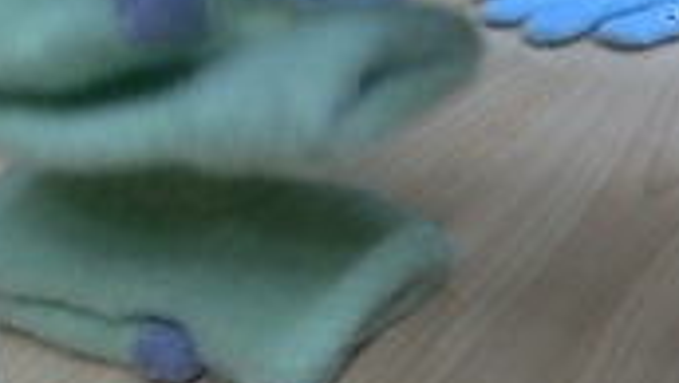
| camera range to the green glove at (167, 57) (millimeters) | 157 |
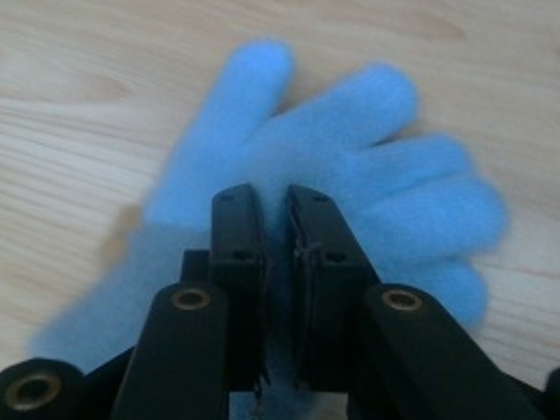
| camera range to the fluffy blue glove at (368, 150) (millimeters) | 123 |
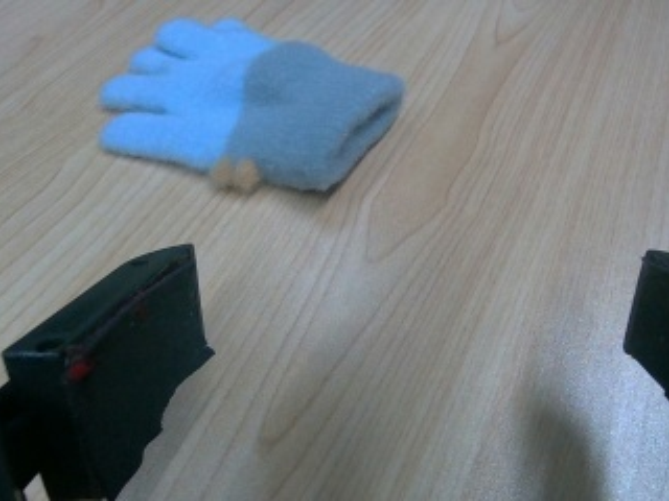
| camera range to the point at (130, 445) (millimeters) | 72 |
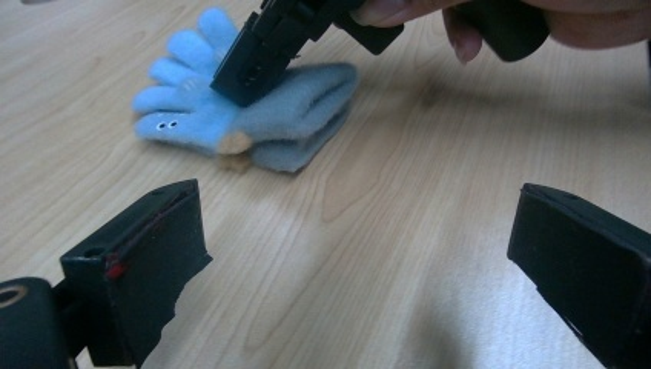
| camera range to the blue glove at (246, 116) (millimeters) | 158 |
